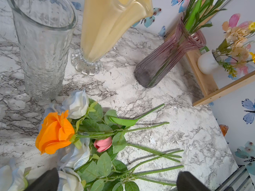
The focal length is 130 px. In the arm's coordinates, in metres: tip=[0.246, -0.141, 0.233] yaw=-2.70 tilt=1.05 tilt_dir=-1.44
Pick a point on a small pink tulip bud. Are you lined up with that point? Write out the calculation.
Small pink tulip bud: at (102, 144)
Spot straight below the gripper: (73, 178)
Gap right in the image ≈ 0.046 m
Gap up in the image ≈ 0.057 m
Image right, in the arm's axes = (cos(yaw), sin(yaw)) = (cos(-2.70), sin(-2.70)) = (-0.904, -0.427)
Image up, in the arm's axes = (-sin(yaw), cos(yaw)) = (0.427, -0.904)
Move = gap right · image right + gap up · image up = 0.046 · (-0.904, -0.427) + 0.057 · (0.427, -0.904) = (-0.017, -0.071) m
Goal = tip + move = (0.246, -0.141) + (-0.017, -0.071) = (0.229, -0.212) m
Distance to move = √((-0.017)² + (-0.071)²) = 0.073 m
Lined up (within 0.02 m)? 0.073 ≥ 0.02, so no
